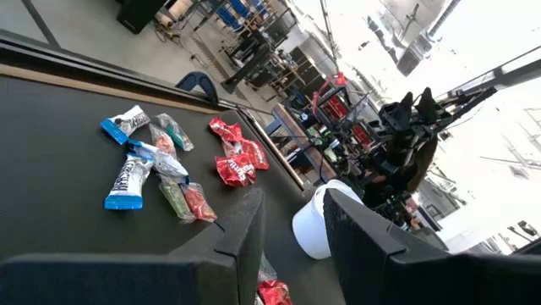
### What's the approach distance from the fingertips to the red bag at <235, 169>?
37.1 centimeters

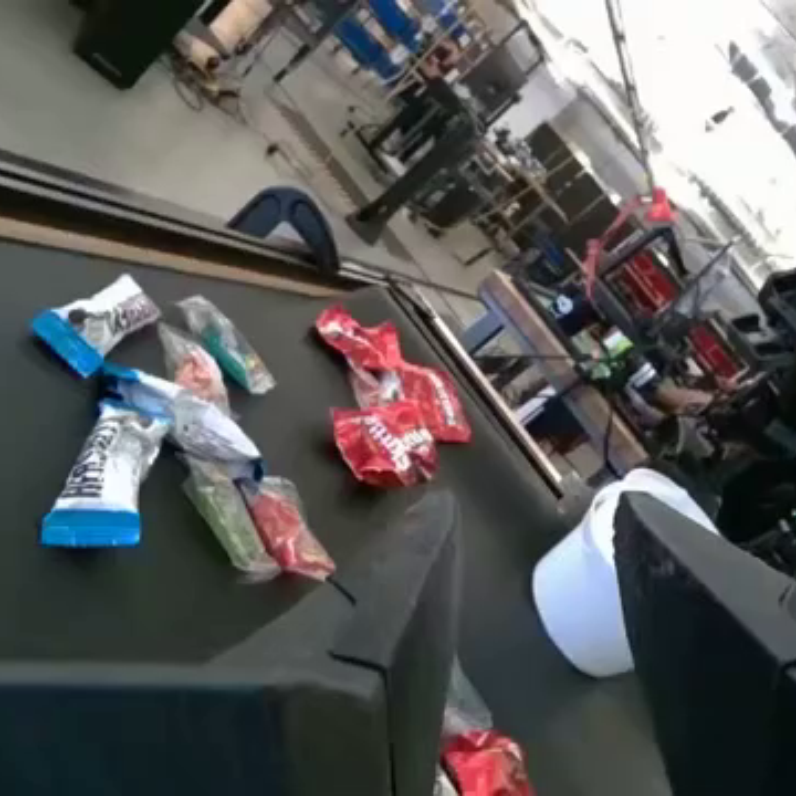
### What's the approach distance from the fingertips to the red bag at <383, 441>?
36.9 centimeters

